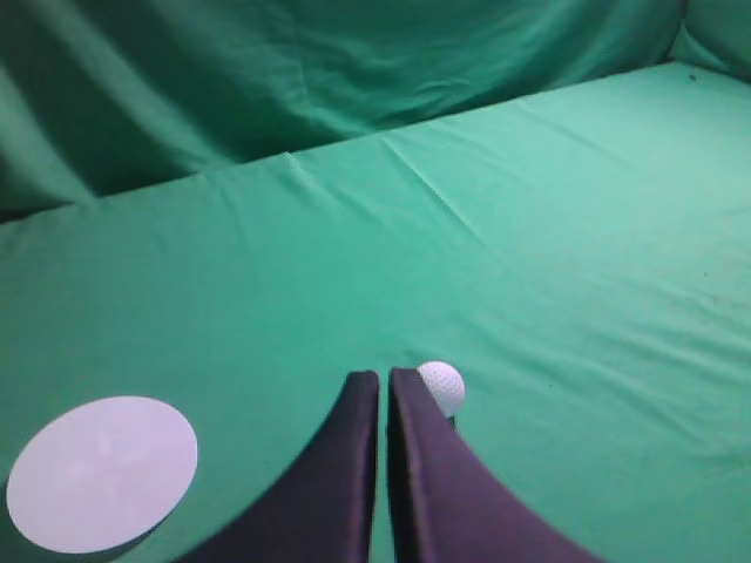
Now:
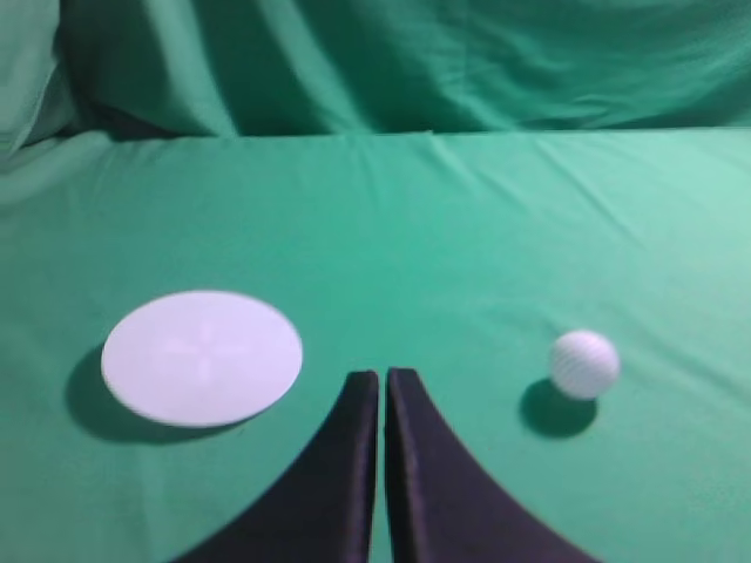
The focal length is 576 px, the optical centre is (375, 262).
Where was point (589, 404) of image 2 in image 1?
[450, 422]
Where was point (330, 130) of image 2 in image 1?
[188, 170]
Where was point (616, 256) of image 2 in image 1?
[463, 259]
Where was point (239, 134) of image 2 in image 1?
[96, 195]
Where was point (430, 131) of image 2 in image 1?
[286, 152]
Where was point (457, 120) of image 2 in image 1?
[311, 133]
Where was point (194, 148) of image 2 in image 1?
[50, 223]
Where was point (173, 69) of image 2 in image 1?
[6, 150]
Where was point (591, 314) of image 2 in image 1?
[445, 329]
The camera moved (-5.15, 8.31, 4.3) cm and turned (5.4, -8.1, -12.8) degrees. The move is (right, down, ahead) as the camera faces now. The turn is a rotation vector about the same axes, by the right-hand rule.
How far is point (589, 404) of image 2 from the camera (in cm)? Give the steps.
In image 1: (450, 422)
Lens distortion: small
Without the rotation = (450, 422) rotated by (-5.4, 8.1, 12.8) degrees = (492, 510)
Shift in y = 510 - 404 = 106 px
Pixels from centre = 510 - 262 = 248 px
Depth = (focal length · move down - pixels from centre · move ahead) / shift = (576 · 8.31 - 248 · 4.3) / 106 = (4786.56 - 1066.4) / 106 = 3720.16 / 106 = 35.1 cm
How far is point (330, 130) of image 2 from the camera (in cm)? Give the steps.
In image 1: (188, 170)
Lens distortion: small
Without the rotation = (188, 170) rotated by (-5.4, 8.1, 12.8) degrees = (294, 198)
Shift in y = 198 - 130 = 68 px
Pixels from centre = 198 - 262 = -64 px
Depth = (focal length · move down - pixels from centre · move ahead) / shift = (576 · 8.31 - (-64) · 4.3) / 68 = (4786.56 - (-275.2)) / 68 = 5061.76 / 68 = 74.4 cm
